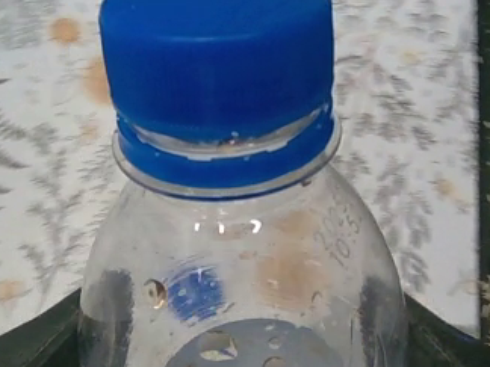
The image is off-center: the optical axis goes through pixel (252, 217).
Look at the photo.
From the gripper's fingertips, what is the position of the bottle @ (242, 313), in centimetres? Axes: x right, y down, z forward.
[0.0, -0.4, -6.4]
